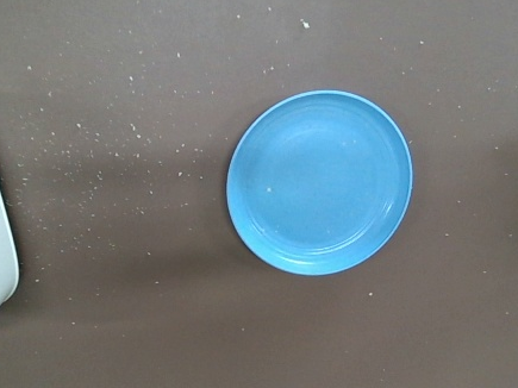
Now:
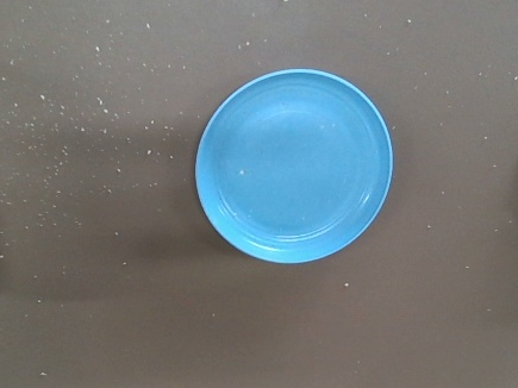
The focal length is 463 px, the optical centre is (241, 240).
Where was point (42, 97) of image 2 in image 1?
[78, 125]
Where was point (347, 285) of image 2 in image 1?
[371, 294]
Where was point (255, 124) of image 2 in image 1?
[281, 143]
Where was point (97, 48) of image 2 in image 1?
[130, 77]
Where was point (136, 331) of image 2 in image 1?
[168, 349]
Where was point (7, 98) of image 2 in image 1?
[45, 127]
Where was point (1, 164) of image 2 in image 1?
[38, 191]
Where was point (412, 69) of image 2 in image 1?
[426, 86]
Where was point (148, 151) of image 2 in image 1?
[179, 173]
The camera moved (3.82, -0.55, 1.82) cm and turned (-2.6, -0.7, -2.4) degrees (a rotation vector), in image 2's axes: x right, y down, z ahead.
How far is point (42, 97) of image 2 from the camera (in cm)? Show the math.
Match in image 1: (78, 125)
Lens distortion: small
With the camera's turn undone = (78, 125) rotated by (2.6, 0.7, 2.4) degrees = (88, 96)
Disparity in x = 88 − 42 = 46 px
Pixels from centre = 88 − 241 = -153 px
Depth = (focal length × move right − pixels from centre × move ahead) / disparity = (463 × 3.82 − (-153) × 1.82) / 46 = (1768.66 − (-278.46)) / 46 = 2047.12 / 46 = 44.5 cm
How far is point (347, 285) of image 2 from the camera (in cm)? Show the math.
Match in image 1: (371, 294)
Lens distortion: small
With the camera's turn undone = (371, 294) rotated by (2.6, 0.7, 2.4) degrees = (375, 278)
Disparity in x = 375 − 347 = 28 px
Pixels from centre = 375 − 241 = 134 px
Depth = (focal length × move right − pixels from centre × move ahead) / disparity = (463 × 3.82 − 134 × 1.82) / 28 = (1768.66 − 243.88) / 28 = 1524.78 / 28 = 54.5 cm
